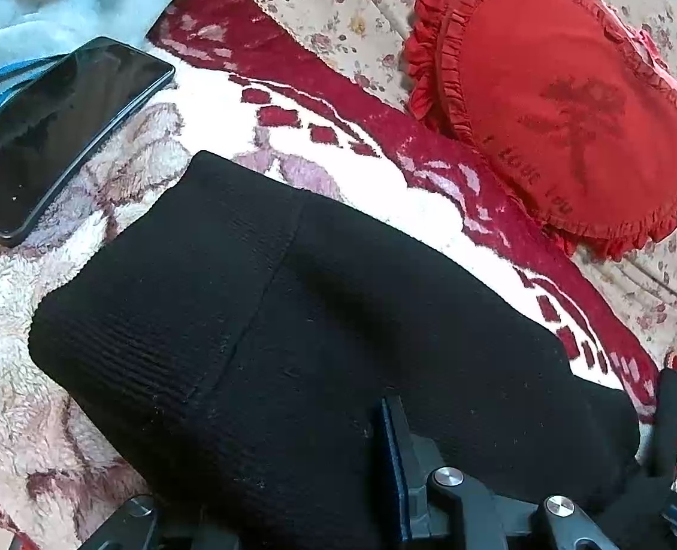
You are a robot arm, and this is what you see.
the black knit pants located at (292,313) range from camera: 11.7 centimetres
dist the black knit pants located at (292,313) to the big red heart pillow located at (556,97): 37.0 centimetres
point (519,449) or the big red heart pillow located at (556,97) in front: point (519,449)
point (215,376) depth: 8.8 centimetres
point (259,109)/point (265,33) farther from lens: point (265,33)
point (602,474) z-depth: 14.9 centimetres
